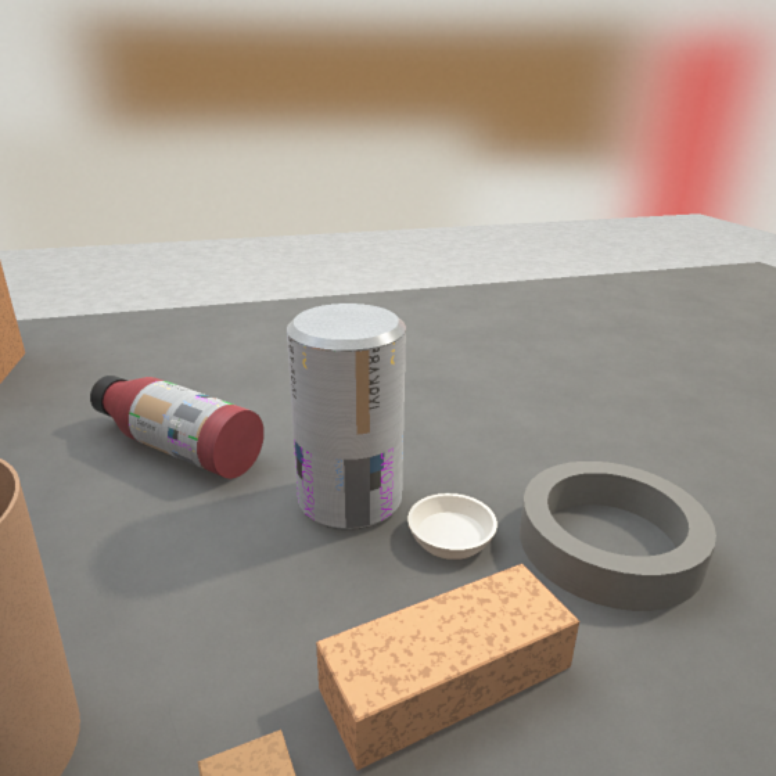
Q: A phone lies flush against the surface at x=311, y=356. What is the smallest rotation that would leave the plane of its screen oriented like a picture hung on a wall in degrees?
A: approx. 0 deg
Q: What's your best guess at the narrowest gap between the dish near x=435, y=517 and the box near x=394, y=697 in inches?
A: approx. 1.4 inches
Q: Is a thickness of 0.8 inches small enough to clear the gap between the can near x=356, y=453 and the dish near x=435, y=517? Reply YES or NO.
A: NO
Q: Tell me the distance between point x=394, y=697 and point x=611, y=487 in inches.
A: approx. 8.4 inches
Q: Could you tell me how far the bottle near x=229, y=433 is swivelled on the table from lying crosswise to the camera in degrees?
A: approx. 32 deg
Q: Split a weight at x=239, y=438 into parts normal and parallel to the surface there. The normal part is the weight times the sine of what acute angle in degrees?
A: approx. 0 deg
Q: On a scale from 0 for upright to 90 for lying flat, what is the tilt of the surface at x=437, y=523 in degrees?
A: approx. 90 deg
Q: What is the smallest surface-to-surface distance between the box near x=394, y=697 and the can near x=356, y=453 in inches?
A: approx. 3.4 inches
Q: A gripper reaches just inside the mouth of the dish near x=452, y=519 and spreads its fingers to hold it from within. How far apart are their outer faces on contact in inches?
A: approx. 1.9 inches
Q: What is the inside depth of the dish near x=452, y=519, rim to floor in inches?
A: approx. 0.4 inches
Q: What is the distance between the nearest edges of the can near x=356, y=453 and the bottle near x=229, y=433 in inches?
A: approx. 1.8 inches
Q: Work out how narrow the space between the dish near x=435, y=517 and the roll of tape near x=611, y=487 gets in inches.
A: approx. 0.6 inches
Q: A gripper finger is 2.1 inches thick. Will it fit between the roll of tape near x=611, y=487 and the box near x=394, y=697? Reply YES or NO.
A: NO
